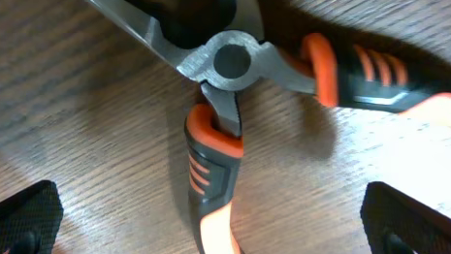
1. How far apart are the jaw tips and the pliers @ (355, 78)? Measure in centimetres. Digits only.
5.4
